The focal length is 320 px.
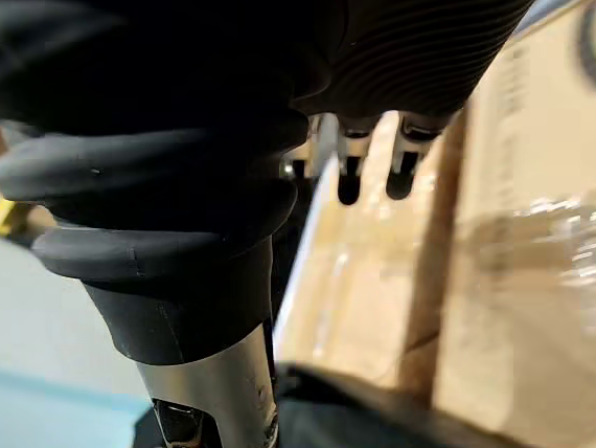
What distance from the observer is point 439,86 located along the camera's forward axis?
8.3 cm

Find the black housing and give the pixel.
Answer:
(375, 435)

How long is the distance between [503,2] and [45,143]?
86 millimetres

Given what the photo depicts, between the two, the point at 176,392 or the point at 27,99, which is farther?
the point at 176,392

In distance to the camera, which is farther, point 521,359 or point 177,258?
point 521,359

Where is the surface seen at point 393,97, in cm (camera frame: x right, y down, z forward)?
(2.6, -3.5, 8.9)

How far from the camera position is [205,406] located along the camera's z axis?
0.077 meters

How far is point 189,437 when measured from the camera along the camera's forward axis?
8.0 centimetres

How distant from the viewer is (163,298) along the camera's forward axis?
0.201 feet

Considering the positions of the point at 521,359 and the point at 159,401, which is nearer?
the point at 159,401

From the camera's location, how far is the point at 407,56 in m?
0.073

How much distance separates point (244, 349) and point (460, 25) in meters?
0.084

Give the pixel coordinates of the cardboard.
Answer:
[543, 238]

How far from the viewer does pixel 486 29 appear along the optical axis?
68 mm

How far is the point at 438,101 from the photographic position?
9.0 cm

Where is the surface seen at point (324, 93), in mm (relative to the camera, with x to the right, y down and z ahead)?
(7, -34, 86)

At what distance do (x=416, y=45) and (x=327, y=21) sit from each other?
25mm

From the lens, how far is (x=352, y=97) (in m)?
0.089

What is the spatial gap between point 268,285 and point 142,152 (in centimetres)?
4.0
